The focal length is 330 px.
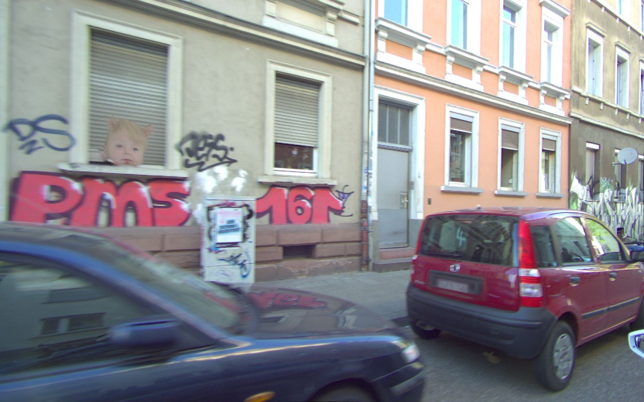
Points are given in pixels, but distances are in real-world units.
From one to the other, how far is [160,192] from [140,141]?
3.66ft

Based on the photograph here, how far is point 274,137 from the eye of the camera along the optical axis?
6.06 metres

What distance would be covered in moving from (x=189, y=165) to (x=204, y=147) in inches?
14.1

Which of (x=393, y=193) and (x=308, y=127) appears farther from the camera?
(x=393, y=193)

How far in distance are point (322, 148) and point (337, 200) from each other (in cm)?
104

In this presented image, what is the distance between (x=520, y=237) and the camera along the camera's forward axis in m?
2.90

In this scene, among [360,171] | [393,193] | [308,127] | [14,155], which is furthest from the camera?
[393,193]

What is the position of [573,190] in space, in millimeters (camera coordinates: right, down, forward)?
(8785, -425, 11650)

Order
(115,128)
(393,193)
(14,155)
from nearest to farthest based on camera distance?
(14,155) < (115,128) < (393,193)

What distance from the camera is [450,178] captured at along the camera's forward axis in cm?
915

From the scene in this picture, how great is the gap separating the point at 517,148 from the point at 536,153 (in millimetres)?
1020

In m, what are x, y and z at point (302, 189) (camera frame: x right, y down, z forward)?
(-0.42, -0.26, 6.27)

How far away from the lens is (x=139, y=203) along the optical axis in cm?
485

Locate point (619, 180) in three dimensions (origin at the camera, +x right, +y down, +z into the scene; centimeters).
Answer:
(1255, -94, 1406)

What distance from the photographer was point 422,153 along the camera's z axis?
25.8ft

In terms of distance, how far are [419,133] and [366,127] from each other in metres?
1.63

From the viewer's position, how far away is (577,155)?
1197cm

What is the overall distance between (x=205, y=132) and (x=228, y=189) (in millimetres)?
956

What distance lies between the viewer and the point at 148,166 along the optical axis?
15.8 feet

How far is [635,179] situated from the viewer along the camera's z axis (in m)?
15.3

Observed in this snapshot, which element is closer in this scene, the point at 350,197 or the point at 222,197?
the point at 222,197

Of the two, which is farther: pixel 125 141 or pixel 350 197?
pixel 350 197

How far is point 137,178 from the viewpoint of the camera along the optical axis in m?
4.86
